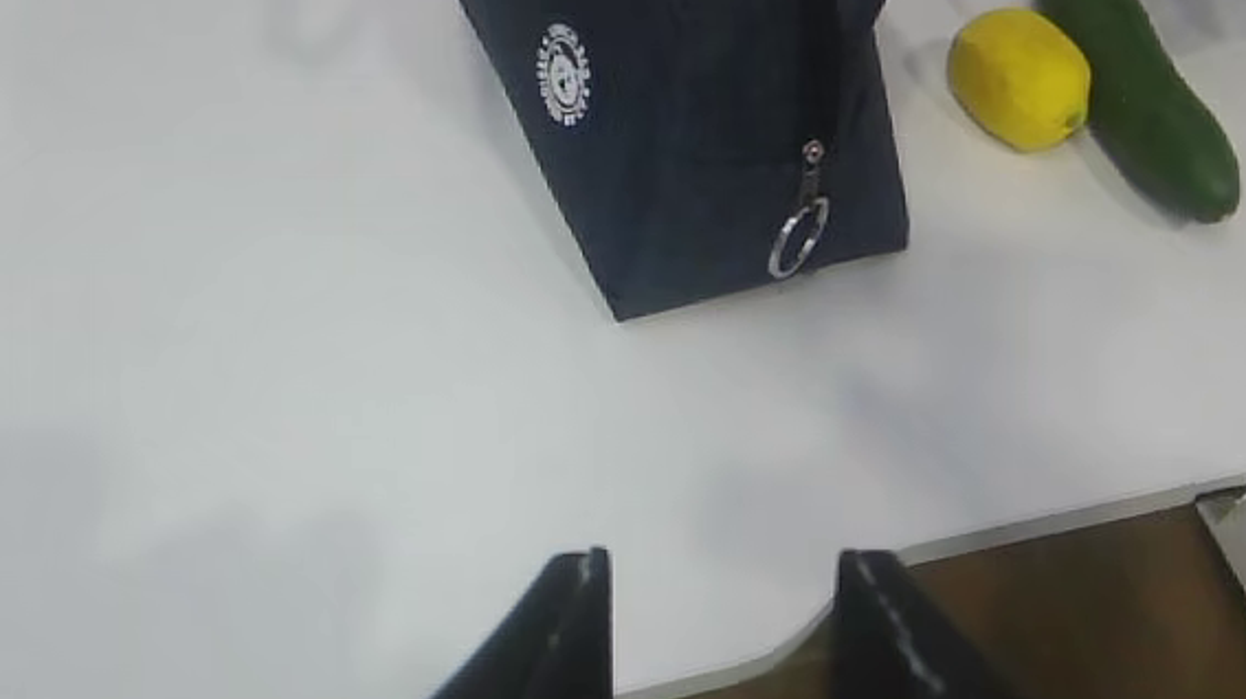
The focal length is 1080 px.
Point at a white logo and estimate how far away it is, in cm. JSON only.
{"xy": [563, 71], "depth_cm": 36.4}
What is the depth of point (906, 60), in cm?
46.4
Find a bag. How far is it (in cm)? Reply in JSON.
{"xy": [671, 7], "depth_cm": 30.5}
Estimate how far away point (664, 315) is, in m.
0.384
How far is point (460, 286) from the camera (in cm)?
38.7
